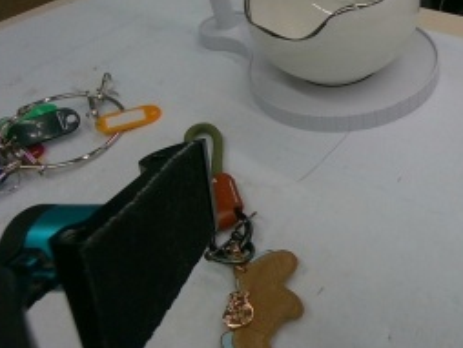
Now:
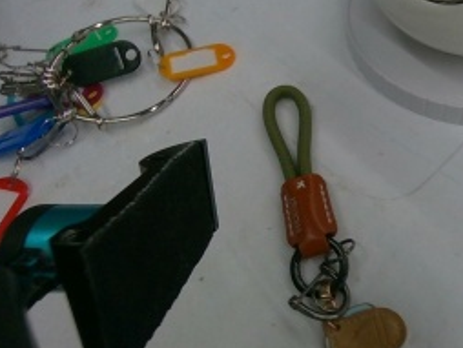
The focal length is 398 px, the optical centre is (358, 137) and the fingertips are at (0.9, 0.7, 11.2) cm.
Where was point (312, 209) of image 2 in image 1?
[223, 195]
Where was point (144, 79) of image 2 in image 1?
[82, 137]
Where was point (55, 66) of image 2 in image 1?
[2, 132]
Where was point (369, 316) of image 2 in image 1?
[268, 257]
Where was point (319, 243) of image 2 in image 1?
[230, 219]
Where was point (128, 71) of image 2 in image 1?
[68, 132]
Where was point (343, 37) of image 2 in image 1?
[247, 89]
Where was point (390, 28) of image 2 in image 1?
[279, 73]
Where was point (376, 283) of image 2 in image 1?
[276, 240]
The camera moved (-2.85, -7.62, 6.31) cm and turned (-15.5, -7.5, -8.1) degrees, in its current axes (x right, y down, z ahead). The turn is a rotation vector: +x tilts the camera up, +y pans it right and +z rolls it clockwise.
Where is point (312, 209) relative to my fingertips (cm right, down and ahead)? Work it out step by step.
Match in image 1: (223, 195)
Lens distortion: small
Corrected for the turn = (223, 195) rotated by (15.5, 7.5, 8.1) degrees = (280, 71)
Shift in y = 71 − 209 = -138 px
Pixels from centre = 71 − 137 = -66 px
Depth = (focal length × move down − pixels from centre × move ahead) ÷ shift = (398 × (-7.62) − (-66) × 6.31) ÷ (-138) = (-3032.76 − (-416.46)) ÷ (-138) = -2616.3 ÷ (-138) = 19.0 cm
Right of the camera = (x − centre x) × depth ÷ focal length = (312 − 358) × 19.0 ÷ 398 = -2.2 cm
Down from the camera = (y − centre y) × depth ÷ focal length = (209 − 137) × 19.0 ÷ 398 = 3.4 cm
Offset = (right, down, depth) − fingertips = (-2.2, 3.4, 19.0) − (0.9, 0.7, 11.2) = (-3.1, 2.7, 7.8) cm
If I closed now, would that point be between the fingertips? no
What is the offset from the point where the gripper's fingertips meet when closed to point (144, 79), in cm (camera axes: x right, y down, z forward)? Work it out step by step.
Match in image 1: (82, 137)
Lens distortion: small
Corrected for the turn = (82, 137) rotated by (15.5, 7.5, 8.1) degrees = (152, -4)
Shift in y = -4 − 79 = -83 px
Pixels from centre = -4 − 137 = -141 px
Depth = (focal length × move down − pixels from centre × move ahead) ÷ shift = (398 × (-7.62) − (-141) × 6.31) ÷ (-83) = (-3032.76 − (-889.71)) ÷ (-83) = -2143.05 ÷ (-83) = 25.8 cm
Right of the camera = (x − centre x) × depth ÷ focal length = (144 − 358) × 25.8 ÷ 398 = -13.9 cm
Down from the camera = (y − centre y) × depth ÷ focal length = (79 − 137) × 25.8 ÷ 398 = -3.8 cm
Offset = (right, down, depth) − fingertips = (-13.9, -3.8, 25.8) − (0.9, 0.7, 11.2) = (-14.8, -4.5, 14.6) cm
If I closed now, would that point be between the fingertips? no
